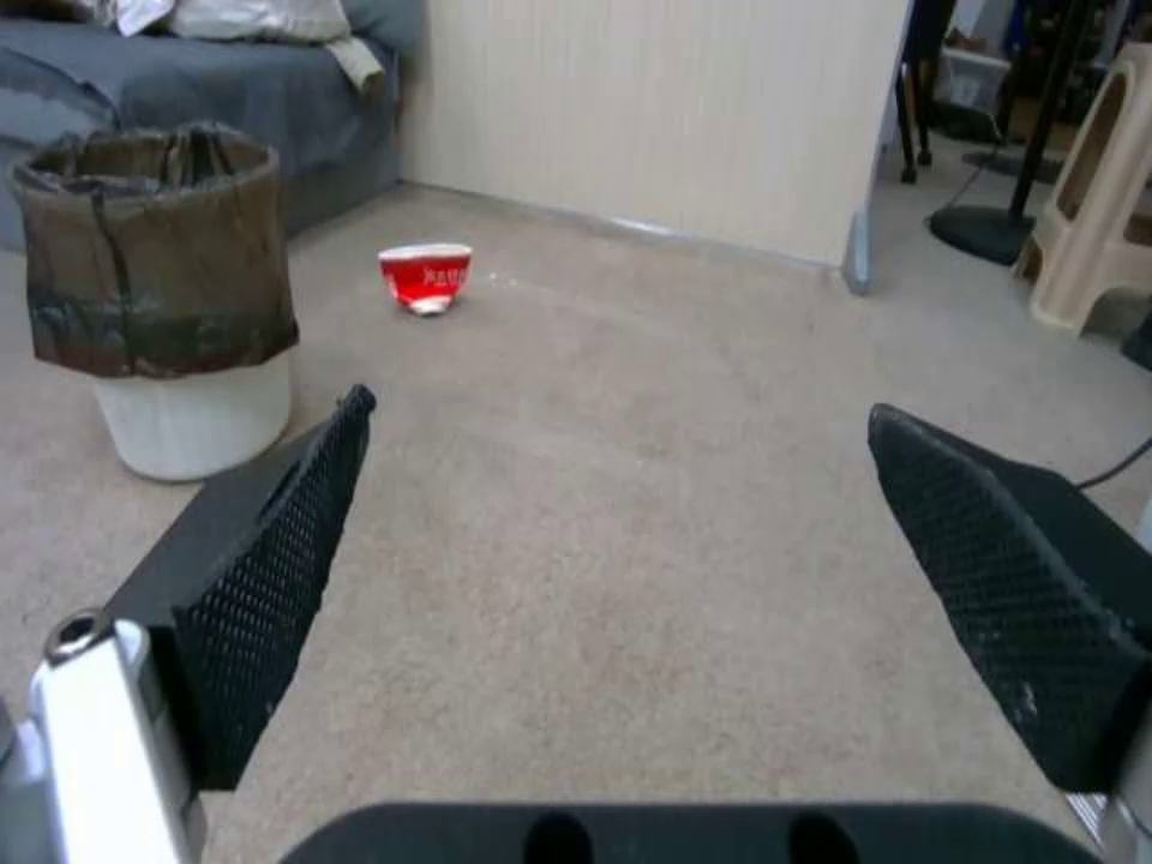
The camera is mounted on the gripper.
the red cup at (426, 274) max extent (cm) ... 13.6
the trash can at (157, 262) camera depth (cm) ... 55.6
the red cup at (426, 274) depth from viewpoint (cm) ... 101.1
